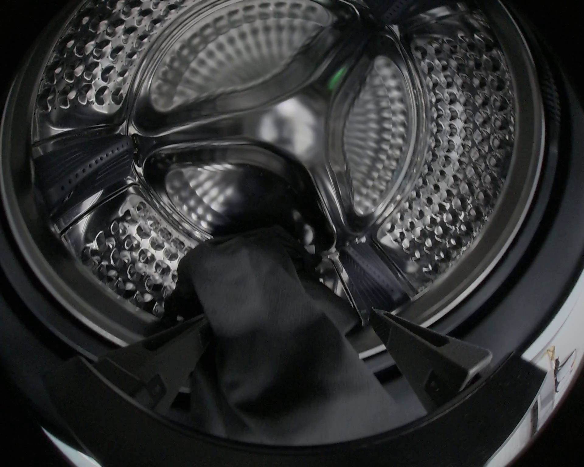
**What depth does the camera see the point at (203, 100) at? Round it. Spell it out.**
Six inches

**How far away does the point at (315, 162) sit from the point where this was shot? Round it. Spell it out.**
Eight inches

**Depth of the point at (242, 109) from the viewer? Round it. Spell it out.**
Six inches

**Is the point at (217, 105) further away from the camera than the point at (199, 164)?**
No

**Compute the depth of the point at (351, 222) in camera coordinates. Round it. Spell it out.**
Eleven inches

